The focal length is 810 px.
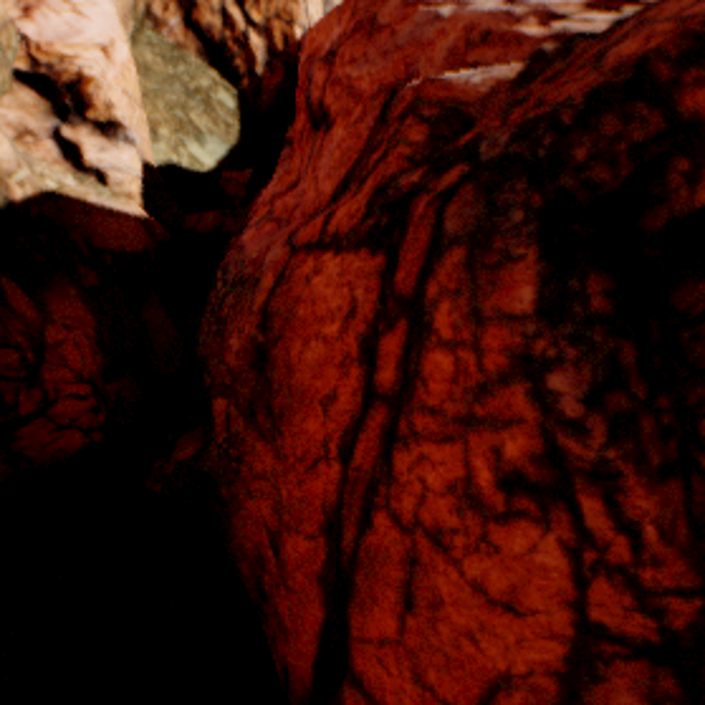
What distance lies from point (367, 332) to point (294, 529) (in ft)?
10.9

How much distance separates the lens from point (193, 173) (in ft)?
79.4

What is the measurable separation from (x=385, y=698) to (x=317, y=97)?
1069cm

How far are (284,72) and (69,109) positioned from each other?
31.3 ft

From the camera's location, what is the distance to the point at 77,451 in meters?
14.7

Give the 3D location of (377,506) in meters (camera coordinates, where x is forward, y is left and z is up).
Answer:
(9.92, -0.28, -1.95)

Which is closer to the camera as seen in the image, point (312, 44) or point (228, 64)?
point (312, 44)

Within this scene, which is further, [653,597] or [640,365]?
[640,365]

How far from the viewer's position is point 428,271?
9.58m

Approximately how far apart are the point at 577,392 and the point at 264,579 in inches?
275

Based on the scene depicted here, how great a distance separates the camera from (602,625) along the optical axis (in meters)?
7.61

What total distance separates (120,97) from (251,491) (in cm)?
1282

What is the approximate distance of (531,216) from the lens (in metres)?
8.99

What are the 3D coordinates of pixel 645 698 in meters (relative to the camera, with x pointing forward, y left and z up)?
(7.34, -2.66, -3.20)

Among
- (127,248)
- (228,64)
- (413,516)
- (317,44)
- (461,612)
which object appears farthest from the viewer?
(228,64)

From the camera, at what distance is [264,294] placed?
13409 mm

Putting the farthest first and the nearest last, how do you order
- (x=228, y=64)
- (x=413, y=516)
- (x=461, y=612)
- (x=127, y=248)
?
(x=228, y=64)
(x=127, y=248)
(x=413, y=516)
(x=461, y=612)

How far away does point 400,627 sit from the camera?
9174 mm

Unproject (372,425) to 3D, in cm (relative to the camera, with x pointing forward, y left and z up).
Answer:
(1035, -22, -99)

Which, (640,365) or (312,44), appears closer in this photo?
(640,365)

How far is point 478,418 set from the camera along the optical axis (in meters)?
8.62

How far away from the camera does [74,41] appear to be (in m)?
21.8

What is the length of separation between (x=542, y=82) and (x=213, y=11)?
2006 cm
